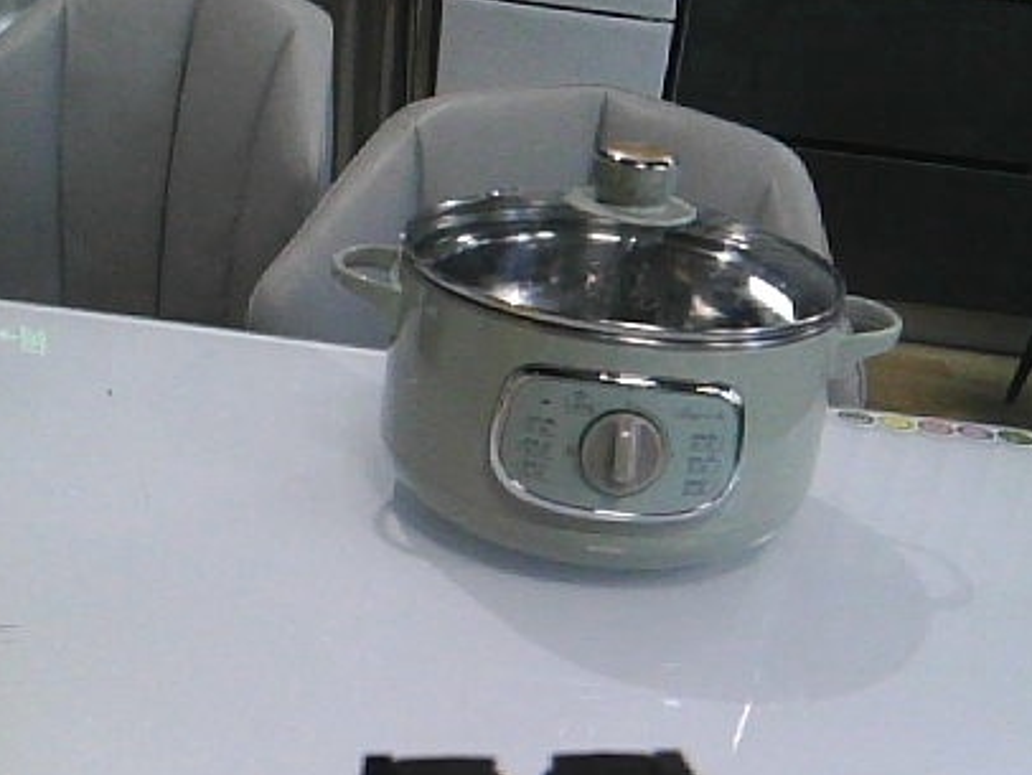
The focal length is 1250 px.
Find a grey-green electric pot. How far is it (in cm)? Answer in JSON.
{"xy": [606, 392], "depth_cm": 57.6}
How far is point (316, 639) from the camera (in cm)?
57.6
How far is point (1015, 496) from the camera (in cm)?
80.1
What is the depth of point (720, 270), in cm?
66.6
